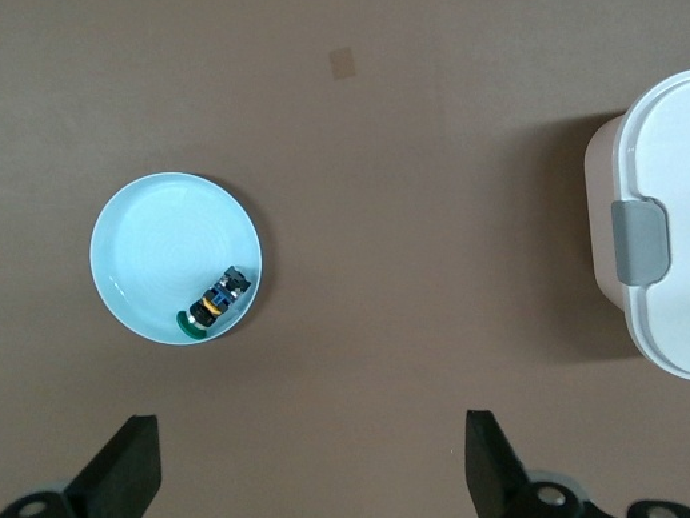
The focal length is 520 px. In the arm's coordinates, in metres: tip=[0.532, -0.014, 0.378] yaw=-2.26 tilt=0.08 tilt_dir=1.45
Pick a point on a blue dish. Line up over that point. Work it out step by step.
Blue dish: pixel (175, 256)
Where the gripper would land: (363, 237)
Offset right in the image ~ -0.203 m
Offset up in the image ~ -0.018 m
Image right, in the arm's axes = (cos(yaw), sin(yaw)) = (cos(-2.26), sin(-2.26)) = (-0.636, -0.772)
Image up, in the arm's axes = (-sin(yaw), cos(yaw)) = (0.772, -0.636)
Move = offset right * image right + offset up * image up = -0.203 * (-0.636, -0.772) + (-0.018) * (0.772, -0.636) = (0.115, 0.168) m
Target = tip + move = (0.532, -0.014) + (0.115, 0.168) = (0.647, 0.154) m
Length of the move = sqrt(0.115**2 + 0.168**2) = 0.204 m
Already lined up (within 0.02 m)? 0.204 >= 0.02, so no
